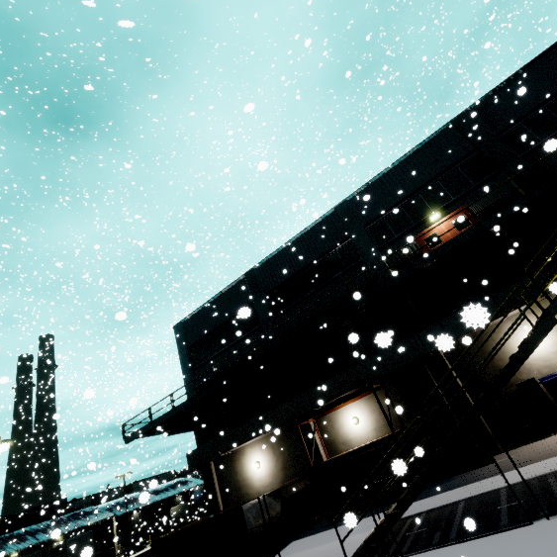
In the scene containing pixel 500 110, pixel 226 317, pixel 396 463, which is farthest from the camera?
pixel 226 317

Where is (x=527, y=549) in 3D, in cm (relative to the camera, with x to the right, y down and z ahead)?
(421, 457, 516)

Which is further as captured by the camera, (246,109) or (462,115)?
(462,115)

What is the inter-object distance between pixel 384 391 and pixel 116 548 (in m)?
51.5

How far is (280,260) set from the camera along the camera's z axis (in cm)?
2192

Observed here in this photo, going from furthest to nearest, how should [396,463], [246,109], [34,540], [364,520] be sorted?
[34,540]
[364,520]
[246,109]
[396,463]

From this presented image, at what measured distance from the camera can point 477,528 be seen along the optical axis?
23.3 feet

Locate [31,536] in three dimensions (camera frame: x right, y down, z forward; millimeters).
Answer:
(-31107, 32604, 41732)

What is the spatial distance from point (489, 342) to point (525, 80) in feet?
44.7

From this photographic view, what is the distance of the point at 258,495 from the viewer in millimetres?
18605

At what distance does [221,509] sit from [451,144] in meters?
25.3

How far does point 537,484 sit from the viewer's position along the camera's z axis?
8042mm

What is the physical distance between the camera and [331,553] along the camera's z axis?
986cm

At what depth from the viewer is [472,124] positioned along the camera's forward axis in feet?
54.1

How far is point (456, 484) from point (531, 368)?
19.1ft

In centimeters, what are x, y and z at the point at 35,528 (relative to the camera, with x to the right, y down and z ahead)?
(-3226, 3331, 4395)

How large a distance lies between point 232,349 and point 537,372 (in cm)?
1703

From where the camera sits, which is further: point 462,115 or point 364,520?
point 462,115

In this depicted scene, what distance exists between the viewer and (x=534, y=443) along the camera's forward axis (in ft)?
39.1

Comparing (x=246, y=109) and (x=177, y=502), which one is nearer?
(x=246, y=109)

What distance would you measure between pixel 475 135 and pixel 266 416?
62.6ft

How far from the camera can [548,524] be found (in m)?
5.62

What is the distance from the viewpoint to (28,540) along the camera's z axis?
40.7 meters
